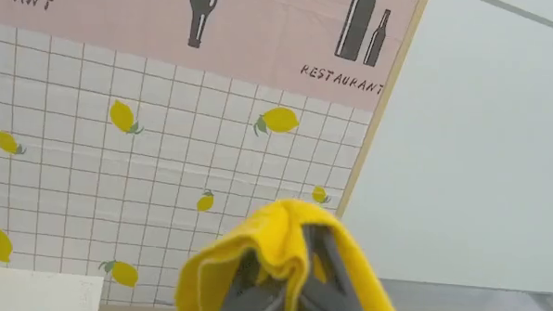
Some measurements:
- the point at (503, 195) behind the point at (255, 60) (depth): 48 centimetres
- lens-to-point at (352, 109) distance: 88 centimetres
- dist the point at (352, 109) to the point at (20, 126): 58 centimetres
- the point at (61, 74) distance to camera: 74 centimetres
- camera depth of the point at (342, 127): 89 centimetres
